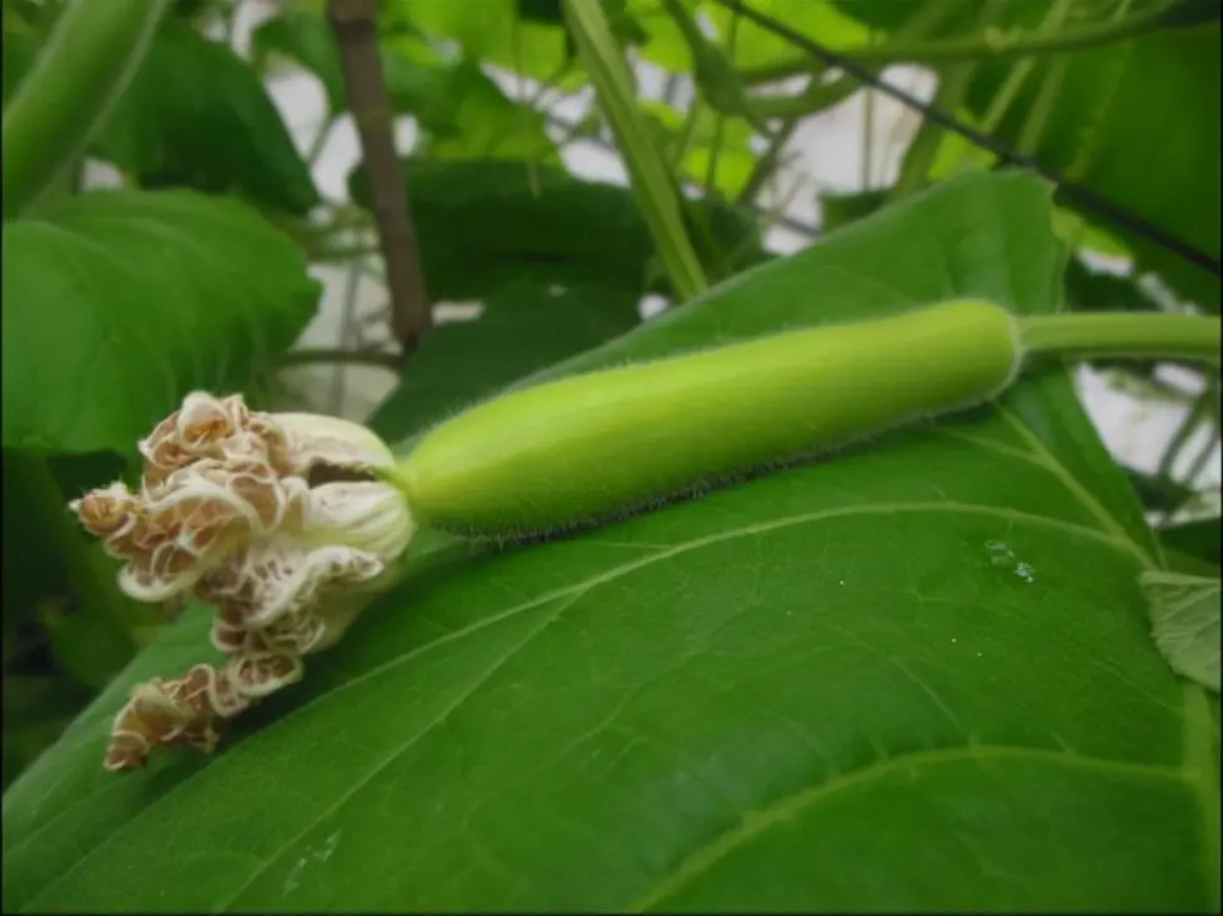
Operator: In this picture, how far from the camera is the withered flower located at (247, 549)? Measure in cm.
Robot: 32.7 centimetres
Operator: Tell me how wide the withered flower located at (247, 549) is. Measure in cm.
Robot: 4.7 centimetres
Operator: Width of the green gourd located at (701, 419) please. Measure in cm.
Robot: 2.2 centimetres
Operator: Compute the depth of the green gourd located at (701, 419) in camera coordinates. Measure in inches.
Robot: 13.3 inches
